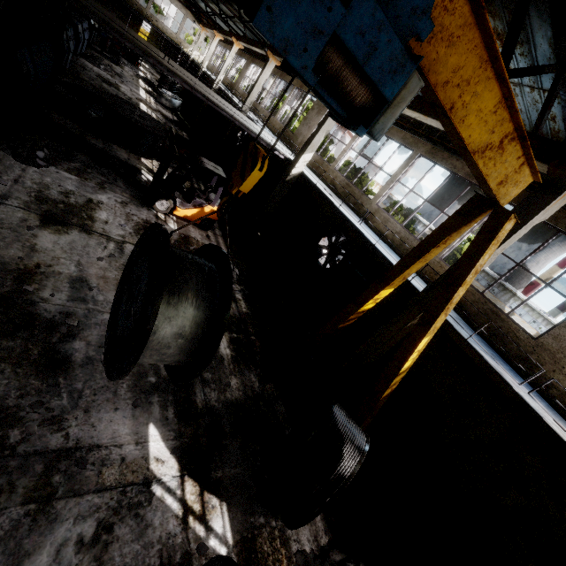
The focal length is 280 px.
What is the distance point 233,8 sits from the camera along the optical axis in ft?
79.0

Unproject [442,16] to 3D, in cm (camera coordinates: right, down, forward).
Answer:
(156, -261, 277)

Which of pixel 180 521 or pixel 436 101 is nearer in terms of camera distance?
pixel 436 101

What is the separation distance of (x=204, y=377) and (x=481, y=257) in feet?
20.2

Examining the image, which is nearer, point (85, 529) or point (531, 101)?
point (85, 529)

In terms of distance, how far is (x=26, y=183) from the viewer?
24.6 feet

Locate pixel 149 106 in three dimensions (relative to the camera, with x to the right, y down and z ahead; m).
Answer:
(-10.17, -13.48, 21.62)

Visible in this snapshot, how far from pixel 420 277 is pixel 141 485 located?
10.1 m

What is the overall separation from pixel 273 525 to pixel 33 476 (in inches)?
150

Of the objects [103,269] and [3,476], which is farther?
[103,269]

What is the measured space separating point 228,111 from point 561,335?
14.0 metres

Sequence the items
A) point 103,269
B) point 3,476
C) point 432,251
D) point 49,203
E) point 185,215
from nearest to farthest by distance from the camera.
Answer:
point 3,476
point 432,251
point 103,269
point 49,203
point 185,215

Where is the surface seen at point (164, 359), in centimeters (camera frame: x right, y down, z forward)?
(-150, 97, 359)

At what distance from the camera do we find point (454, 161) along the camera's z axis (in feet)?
35.2

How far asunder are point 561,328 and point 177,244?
37.7 feet

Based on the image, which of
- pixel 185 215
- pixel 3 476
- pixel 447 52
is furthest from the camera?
pixel 185 215

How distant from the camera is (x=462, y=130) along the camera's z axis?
3777mm

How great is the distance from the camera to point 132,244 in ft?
27.3

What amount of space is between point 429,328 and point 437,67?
4.48 m

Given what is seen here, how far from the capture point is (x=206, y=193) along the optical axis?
11133mm

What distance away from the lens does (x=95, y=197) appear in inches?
350

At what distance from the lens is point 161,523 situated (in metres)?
4.11

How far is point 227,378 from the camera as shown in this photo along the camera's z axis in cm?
682
